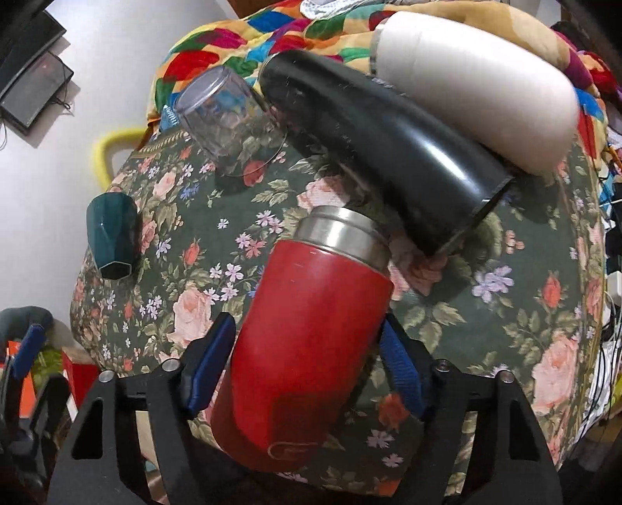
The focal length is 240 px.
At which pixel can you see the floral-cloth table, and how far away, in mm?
(505, 303), 102 mm

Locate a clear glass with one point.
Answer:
(229, 117)

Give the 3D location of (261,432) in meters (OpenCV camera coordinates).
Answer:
(-0.017, 0.073, 0.080)

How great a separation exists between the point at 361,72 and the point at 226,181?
0.484 ft

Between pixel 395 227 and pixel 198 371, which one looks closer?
pixel 198 371

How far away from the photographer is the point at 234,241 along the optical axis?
0.182 m

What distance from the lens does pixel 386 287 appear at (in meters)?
0.094

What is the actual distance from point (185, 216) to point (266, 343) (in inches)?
7.02

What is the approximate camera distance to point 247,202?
188mm

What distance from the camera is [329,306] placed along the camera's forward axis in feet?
0.279

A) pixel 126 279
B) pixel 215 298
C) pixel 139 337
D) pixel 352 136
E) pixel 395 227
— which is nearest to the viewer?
pixel 352 136

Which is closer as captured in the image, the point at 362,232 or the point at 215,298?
the point at 362,232

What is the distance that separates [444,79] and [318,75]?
0.078 m

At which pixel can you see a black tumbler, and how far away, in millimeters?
[385,155], 96 millimeters

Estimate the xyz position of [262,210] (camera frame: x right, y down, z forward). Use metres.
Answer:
(-0.030, -0.036, 0.179)

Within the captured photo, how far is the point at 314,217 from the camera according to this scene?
0.324ft

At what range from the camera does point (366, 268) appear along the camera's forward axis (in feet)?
0.286

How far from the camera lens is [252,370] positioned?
0.287 ft

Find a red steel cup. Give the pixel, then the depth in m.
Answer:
(307,342), 0.084 m

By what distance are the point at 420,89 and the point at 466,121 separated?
3.4cm

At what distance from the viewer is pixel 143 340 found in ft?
0.649

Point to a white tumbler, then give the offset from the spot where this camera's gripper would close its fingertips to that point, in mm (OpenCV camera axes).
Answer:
(474, 86), offset (94, -131, -49)
